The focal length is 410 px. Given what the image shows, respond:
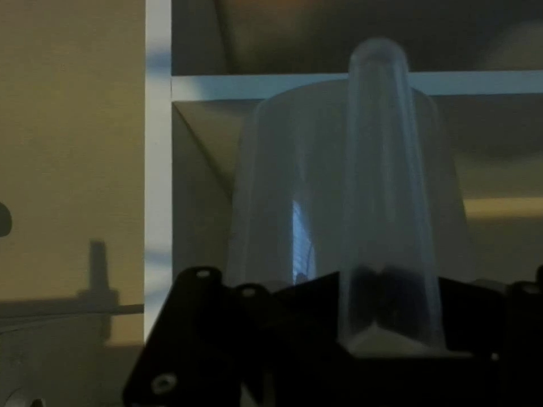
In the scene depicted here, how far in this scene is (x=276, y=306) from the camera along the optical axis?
11.2 centimetres

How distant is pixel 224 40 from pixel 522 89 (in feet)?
1.207

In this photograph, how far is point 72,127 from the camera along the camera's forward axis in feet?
2.033

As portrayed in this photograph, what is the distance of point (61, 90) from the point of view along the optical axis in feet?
2.056

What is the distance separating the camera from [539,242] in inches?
21.80

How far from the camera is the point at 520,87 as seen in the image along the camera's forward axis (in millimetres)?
209

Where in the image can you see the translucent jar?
(286, 170)

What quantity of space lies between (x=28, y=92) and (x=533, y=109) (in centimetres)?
65.4

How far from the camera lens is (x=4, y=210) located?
23.96 inches

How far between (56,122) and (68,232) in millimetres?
164

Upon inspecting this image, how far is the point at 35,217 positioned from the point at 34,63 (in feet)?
0.758

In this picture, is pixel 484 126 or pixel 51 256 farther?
pixel 51 256

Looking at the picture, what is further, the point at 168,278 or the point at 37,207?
the point at 37,207

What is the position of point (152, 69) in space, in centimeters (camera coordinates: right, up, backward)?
(-6.0, 6.8, -21.4)

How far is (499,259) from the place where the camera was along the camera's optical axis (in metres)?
0.558

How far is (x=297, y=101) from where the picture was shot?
0.203 meters

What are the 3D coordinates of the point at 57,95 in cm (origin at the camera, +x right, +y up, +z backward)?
(-31.4, 15.9, -62.6)

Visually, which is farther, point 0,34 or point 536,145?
point 0,34
